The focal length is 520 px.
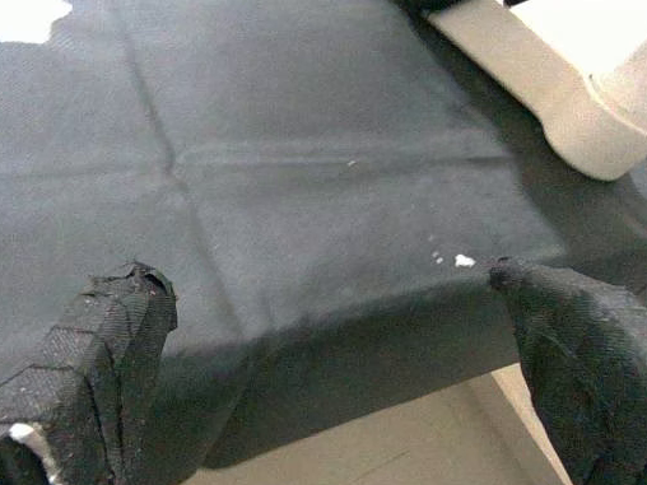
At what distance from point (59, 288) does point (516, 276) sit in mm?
136

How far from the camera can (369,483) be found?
2.744 ft

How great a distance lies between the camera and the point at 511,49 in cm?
33.5

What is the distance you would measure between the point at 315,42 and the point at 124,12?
106mm

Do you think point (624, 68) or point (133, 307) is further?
point (624, 68)

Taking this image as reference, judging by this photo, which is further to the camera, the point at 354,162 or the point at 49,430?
the point at 354,162

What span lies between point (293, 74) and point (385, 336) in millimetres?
148

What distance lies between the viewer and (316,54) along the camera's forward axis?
11.66 inches

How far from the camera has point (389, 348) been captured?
0.721 ft

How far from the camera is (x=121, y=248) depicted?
180mm

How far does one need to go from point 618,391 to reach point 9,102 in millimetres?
219

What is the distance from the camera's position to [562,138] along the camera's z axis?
319 millimetres

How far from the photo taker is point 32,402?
0.199 ft

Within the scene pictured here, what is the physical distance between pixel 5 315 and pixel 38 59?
123mm

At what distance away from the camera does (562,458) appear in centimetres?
8.5

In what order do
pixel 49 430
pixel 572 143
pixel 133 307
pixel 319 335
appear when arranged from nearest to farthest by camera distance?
pixel 49 430
pixel 133 307
pixel 319 335
pixel 572 143

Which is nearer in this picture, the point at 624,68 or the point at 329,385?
the point at 329,385

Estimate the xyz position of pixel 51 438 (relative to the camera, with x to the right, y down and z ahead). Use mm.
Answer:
(-32, 23, 60)

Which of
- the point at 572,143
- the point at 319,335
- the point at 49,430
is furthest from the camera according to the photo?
the point at 572,143

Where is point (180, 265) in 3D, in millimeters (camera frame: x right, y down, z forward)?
(-51, 8, 184)

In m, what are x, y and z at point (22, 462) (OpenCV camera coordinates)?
(-0.034, 0.025, 0.058)

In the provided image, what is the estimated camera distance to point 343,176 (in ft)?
0.80

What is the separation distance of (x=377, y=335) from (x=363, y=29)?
0.21 m
